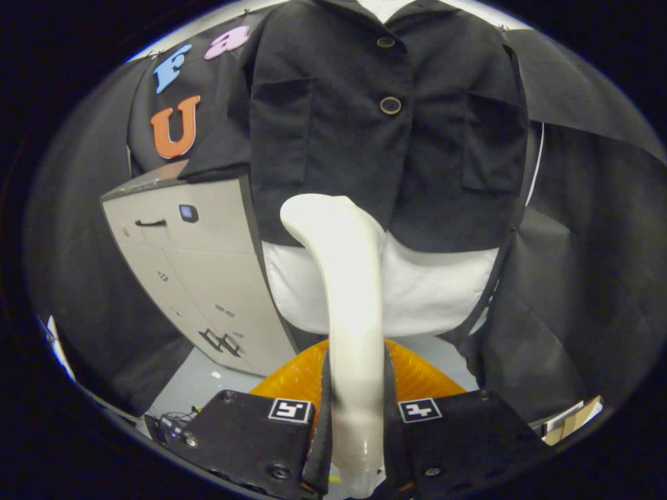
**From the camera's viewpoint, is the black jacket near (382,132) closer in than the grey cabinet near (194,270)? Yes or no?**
yes

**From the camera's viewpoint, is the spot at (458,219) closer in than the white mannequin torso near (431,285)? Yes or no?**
yes

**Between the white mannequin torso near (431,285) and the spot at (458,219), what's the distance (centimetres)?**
Estimated: 11.3 centimetres.

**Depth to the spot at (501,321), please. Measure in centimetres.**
Maybe 73.0 centimetres.

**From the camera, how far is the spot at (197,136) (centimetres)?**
Around 62.1 centimetres.

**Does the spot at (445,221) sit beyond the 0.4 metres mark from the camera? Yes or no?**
no

